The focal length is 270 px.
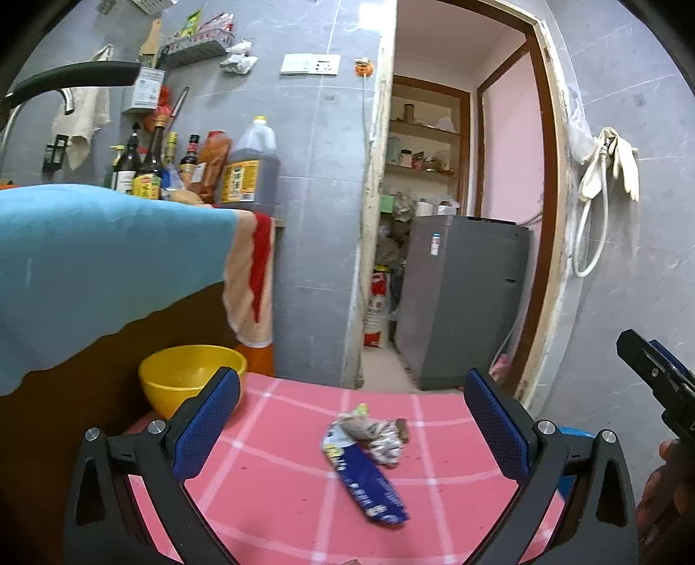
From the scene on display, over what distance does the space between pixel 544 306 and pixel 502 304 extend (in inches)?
13.15

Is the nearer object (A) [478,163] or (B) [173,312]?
(B) [173,312]

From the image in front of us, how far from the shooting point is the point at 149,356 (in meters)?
0.233

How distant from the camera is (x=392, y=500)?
17.7cm

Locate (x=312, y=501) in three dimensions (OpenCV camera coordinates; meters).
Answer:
(-0.033, 0.182, 0.179)

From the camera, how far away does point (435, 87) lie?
1.519 meters

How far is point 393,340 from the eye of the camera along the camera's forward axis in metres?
1.676

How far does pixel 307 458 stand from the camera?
23.2cm

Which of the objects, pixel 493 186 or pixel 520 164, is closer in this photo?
pixel 520 164

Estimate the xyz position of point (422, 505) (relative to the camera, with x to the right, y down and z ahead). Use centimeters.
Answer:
(6.7, 19.4, 17.9)

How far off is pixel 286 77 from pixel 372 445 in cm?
84.3

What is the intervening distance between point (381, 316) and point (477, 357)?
0.642 metres

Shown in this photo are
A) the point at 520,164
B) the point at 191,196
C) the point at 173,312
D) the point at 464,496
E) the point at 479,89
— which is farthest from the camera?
the point at 479,89

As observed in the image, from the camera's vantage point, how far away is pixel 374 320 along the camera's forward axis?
1.596m

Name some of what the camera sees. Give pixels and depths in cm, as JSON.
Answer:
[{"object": "blue wrapper", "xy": [370, 486], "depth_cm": 19.3}, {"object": "pink checked tablecloth", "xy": [277, 478], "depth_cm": 19.8}]

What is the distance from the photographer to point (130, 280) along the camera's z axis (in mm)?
165

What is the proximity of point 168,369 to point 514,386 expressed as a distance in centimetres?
108.4

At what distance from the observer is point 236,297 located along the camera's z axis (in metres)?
0.430
